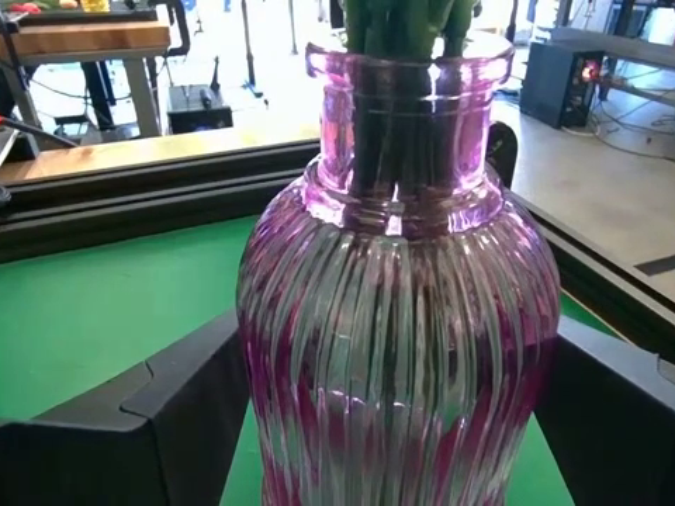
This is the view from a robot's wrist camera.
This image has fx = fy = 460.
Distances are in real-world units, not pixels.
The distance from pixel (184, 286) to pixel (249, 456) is 104 mm.
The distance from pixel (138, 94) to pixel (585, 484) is 1297 mm.
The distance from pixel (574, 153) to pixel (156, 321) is 2859 mm.
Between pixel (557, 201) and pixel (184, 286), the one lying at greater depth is pixel (557, 201).
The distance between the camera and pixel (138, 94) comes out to 1168 mm.
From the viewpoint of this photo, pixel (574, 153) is 2589 mm away.
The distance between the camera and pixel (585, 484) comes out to 80 mm.
